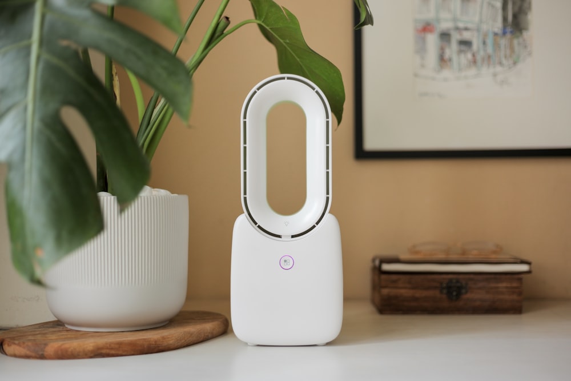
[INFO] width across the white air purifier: 127 millimetres
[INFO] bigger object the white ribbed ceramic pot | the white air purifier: the white air purifier
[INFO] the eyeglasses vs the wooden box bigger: the wooden box
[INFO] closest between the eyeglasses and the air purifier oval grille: the air purifier oval grille
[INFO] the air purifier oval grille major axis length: 199 millimetres
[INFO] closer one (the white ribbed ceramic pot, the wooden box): the white ribbed ceramic pot
